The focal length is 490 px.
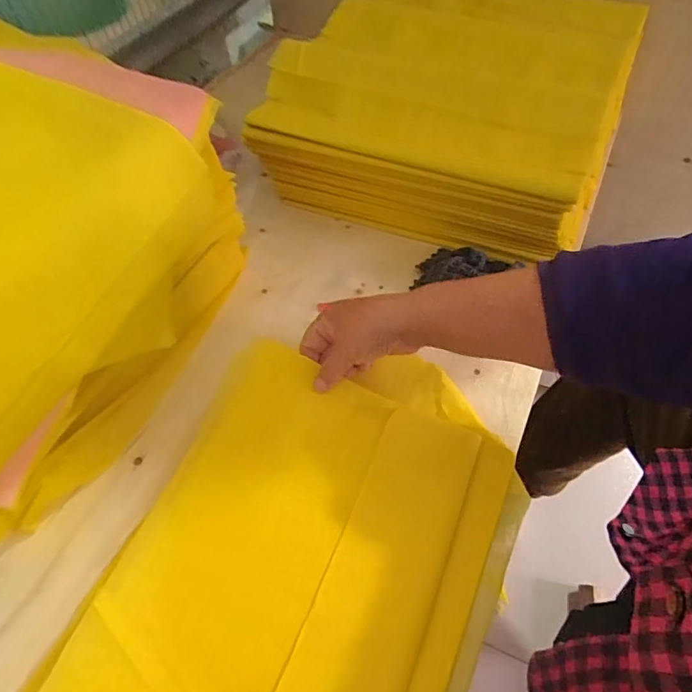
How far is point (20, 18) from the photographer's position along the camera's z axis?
576mm

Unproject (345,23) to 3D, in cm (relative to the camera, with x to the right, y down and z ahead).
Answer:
(0.2, -40.8, 63.4)

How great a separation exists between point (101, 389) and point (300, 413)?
0.615 ft

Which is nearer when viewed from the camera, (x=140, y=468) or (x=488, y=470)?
(x=488, y=470)

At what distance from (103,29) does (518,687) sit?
40.78 inches

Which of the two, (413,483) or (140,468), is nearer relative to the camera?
(413,483)

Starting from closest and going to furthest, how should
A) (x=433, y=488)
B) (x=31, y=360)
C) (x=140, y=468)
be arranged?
(x=31, y=360) < (x=433, y=488) < (x=140, y=468)

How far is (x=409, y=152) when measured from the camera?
0.501 m

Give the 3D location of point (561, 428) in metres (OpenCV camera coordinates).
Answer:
(0.295, 0.113, 0.646)

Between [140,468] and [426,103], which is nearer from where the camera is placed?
[140,468]

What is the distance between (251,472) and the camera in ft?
1.388

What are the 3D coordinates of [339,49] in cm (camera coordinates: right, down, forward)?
(-0.4, -34.8, 58.8)

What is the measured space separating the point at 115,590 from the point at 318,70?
1.759ft

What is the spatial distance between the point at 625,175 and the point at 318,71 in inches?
22.46

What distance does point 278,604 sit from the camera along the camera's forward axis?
0.376 meters

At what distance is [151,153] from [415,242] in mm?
307

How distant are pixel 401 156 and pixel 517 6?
36.2cm

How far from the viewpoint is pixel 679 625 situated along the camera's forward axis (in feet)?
0.665

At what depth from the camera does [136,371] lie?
494 millimetres

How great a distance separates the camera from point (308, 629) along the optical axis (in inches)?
14.38

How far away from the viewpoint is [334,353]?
43.3 cm

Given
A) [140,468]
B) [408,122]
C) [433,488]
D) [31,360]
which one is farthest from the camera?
[408,122]

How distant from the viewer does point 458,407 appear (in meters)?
0.467
